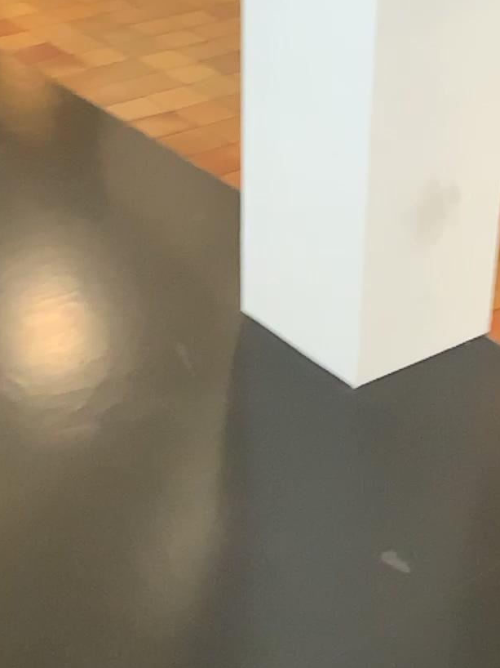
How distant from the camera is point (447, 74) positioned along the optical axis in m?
3.77

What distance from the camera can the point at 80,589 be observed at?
11.0 ft

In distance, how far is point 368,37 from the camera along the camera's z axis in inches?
140

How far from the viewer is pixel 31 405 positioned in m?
4.06

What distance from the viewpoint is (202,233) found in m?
4.97

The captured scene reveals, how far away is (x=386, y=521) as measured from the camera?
359 cm

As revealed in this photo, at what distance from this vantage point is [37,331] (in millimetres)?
4410

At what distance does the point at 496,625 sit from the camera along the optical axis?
325cm

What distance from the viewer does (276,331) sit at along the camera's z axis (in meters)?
4.39
